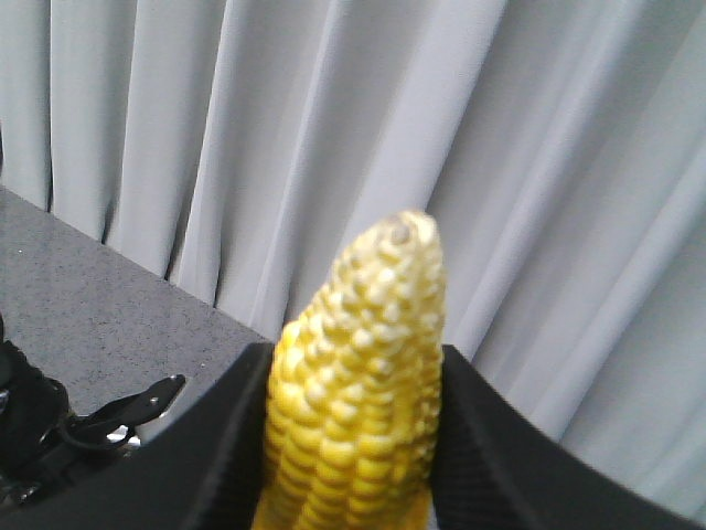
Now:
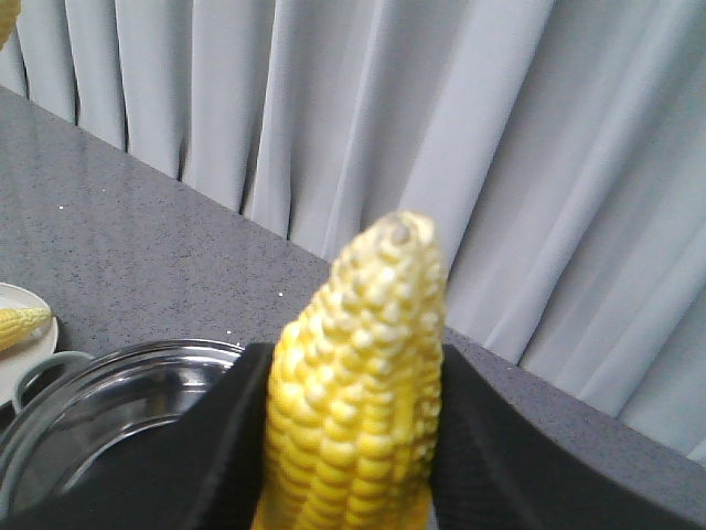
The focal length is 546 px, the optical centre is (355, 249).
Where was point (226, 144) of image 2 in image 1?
[156, 209]
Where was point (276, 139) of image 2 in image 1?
[207, 207]
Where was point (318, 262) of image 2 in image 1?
[244, 331]
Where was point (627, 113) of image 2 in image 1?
[533, 200]
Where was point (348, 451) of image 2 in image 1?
moved
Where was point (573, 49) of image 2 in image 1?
[485, 141]
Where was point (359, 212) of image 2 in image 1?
[288, 282]
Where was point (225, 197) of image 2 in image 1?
[151, 261]
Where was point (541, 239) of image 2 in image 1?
[460, 312]
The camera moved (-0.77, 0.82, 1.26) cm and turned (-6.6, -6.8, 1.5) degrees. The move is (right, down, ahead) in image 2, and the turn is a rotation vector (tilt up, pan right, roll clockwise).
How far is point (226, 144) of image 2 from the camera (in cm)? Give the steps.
Match in image 1: (156, 209)
Lens distortion: small
With the camera's turn undone = (156, 209) rotated by (6.6, 6.8, -1.5) degrees = (223, 152)
Shift in y = 152 - 144 = 8 px, too small to triangulate
Estimated depth ≈ 79.3 cm
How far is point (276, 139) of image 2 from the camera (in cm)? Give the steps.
Match in image 1: (207, 207)
Lens distortion: small
With the camera's turn undone = (207, 207) rotated by (6.6, 6.8, -1.5) degrees = (271, 148)
Shift in y = 148 - 139 = 9 px, too small to triangulate
Estimated depth ≈ 72.1 cm
